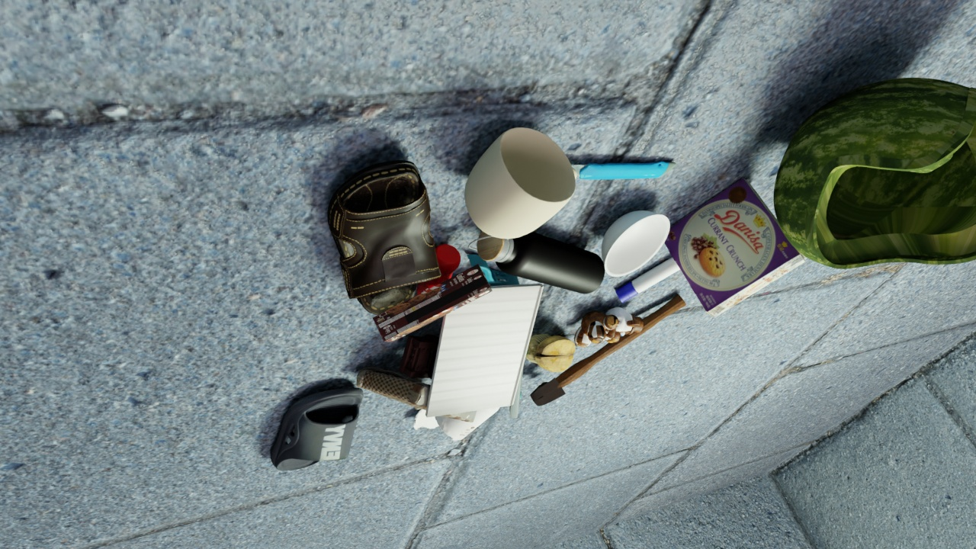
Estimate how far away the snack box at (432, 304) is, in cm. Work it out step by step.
Edge pixels: (378, 331), (484, 276)
Real span across the view ≈ 14.5 cm
Apparent span = √((484 - 378)² + (331 - 276)²) = 119 px
Focal length ≈ 700 px
Depth = focal length × real span / apparent span = 700 × 14.5 / 119 = 85.3 cm
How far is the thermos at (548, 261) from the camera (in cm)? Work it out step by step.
Edge pixels: (477, 241), (603, 274)
Real span across the view ≈ 17.1 cm
Apparent span = √((603 - 477)² + (274 - 241)²) = 130 px
Depth = focal length × real span / apparent span = 700 × 17.1 / 130 = 92.1 cm
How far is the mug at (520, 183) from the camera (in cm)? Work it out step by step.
Edge pixels: (557, 145), (476, 226)
Real span across the view ≈ 12.4 cm
Apparent span = √((557 - 476)² + (226 - 145)²) = 115 px
Depth = focal length × real span / apparent span = 700 × 12.4 / 115 = 75.5 cm
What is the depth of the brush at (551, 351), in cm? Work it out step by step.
Edge pixels: (528, 346), (573, 358)
Real span across the view ≈ 7.6 cm
Apparent span = √((573 - 528)² + (358 - 346)²) = 47 px
Depth = focal length × real span / apparent span = 700 × 7.6 / 47 = 113.2 cm
